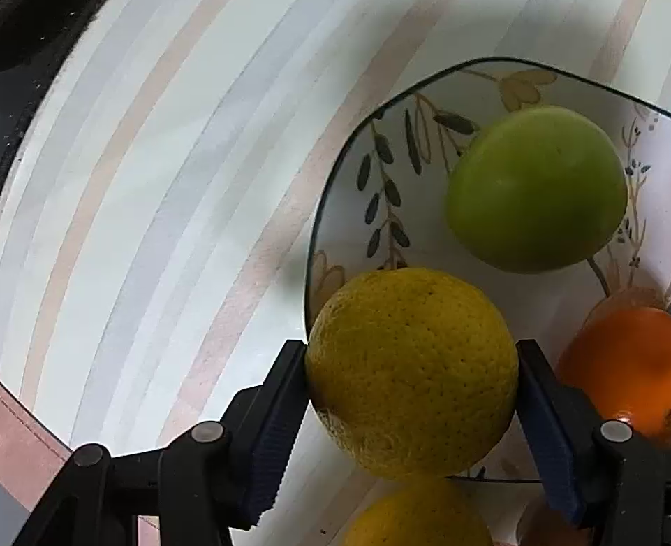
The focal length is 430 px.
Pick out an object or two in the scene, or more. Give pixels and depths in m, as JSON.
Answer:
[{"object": "yellow citrus fruit", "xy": [410, 372], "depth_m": 0.091}, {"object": "apple", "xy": [533, 189], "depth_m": 0.106}, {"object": "floral plate", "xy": [362, 187], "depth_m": 0.141}, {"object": "striped counter", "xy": [181, 75], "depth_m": 0.162}, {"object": "held orange", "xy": [631, 372], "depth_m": 0.109}]

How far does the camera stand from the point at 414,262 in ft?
0.511

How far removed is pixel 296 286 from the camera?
0.168 m

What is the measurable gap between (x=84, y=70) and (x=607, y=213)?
0.227m

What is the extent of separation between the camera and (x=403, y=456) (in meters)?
0.093

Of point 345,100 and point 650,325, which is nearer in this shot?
point 650,325

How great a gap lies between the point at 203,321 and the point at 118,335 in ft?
0.147

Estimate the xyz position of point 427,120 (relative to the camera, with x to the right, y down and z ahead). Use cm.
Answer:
(3.1, -5.3, 13.9)

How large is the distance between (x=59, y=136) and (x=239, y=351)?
13.3cm

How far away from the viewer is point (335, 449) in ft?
0.574

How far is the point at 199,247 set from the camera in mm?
169

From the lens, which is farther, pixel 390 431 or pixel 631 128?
pixel 631 128

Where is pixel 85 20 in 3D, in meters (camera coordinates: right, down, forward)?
(-0.131, -0.118, 0.160)

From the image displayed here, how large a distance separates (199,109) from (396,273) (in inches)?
4.47

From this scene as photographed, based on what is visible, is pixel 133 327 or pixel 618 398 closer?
pixel 618 398

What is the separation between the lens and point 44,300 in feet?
0.579

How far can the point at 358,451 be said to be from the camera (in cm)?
10.0

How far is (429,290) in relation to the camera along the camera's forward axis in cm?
10.0
